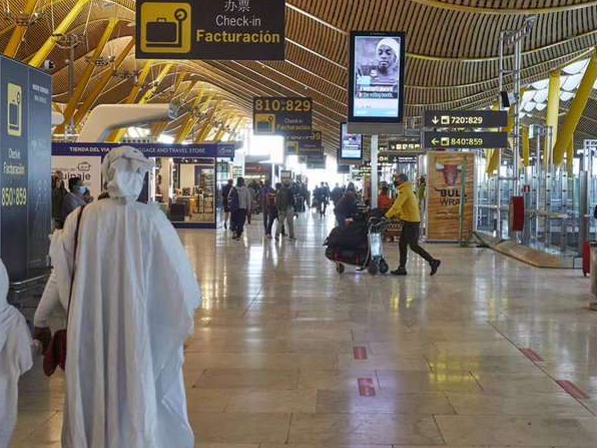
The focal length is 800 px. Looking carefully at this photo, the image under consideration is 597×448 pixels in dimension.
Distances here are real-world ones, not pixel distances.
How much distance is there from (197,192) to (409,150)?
369 inches

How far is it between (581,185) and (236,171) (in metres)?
30.2

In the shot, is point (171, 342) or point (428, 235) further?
point (428, 235)

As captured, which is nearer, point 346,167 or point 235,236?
point 235,236

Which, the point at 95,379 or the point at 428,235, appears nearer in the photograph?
the point at 95,379

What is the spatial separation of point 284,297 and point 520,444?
6242 millimetres

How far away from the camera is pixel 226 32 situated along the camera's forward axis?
28.5 ft

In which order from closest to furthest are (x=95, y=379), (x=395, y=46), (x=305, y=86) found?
1. (x=95, y=379)
2. (x=395, y=46)
3. (x=305, y=86)

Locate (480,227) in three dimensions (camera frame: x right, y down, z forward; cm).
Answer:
(543, 9, 2381)

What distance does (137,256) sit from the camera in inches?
135

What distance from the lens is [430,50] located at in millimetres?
23832

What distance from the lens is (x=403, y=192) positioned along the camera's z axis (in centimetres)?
1244

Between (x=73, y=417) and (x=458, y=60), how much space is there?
74.3 ft

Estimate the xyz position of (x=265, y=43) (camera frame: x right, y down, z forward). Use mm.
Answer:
(-352, -1951, 8673)

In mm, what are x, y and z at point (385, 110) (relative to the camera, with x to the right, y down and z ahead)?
(1495, -1954, 13783)

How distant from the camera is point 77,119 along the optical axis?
4576 cm

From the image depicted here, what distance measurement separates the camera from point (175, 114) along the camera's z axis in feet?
74.6

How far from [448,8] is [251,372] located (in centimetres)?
1515

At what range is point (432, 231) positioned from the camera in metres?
21.0

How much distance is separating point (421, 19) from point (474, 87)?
34.0ft

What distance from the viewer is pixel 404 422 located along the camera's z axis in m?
4.85

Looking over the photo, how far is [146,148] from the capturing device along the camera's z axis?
84.8 feet

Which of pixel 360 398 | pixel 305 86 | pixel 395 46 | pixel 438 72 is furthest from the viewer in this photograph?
pixel 305 86
